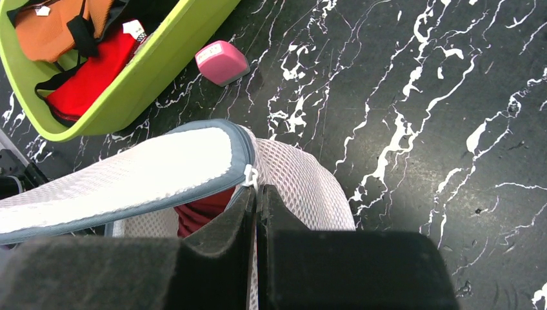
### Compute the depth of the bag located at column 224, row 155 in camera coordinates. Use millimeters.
Around 140 mm.

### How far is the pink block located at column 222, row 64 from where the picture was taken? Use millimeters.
Around 289 mm.

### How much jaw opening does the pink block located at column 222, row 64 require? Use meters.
Around 0.047 m.

